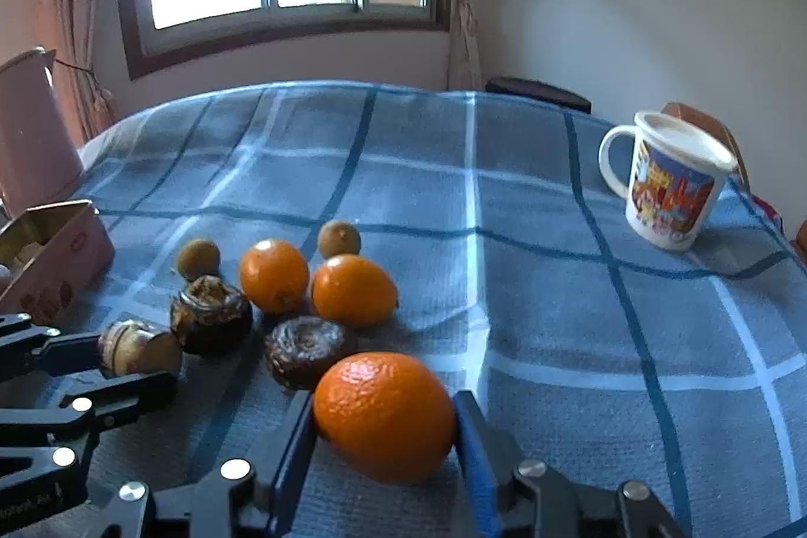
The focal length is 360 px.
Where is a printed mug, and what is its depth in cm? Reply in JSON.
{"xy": [674, 189], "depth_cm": 19.6}
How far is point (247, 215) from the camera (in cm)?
24.8
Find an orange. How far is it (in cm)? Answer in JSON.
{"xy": [384, 411], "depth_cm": 9.6}
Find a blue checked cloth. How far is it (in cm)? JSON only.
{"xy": [578, 347], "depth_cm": 16.6}
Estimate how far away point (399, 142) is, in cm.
31.5
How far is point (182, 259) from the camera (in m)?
0.194
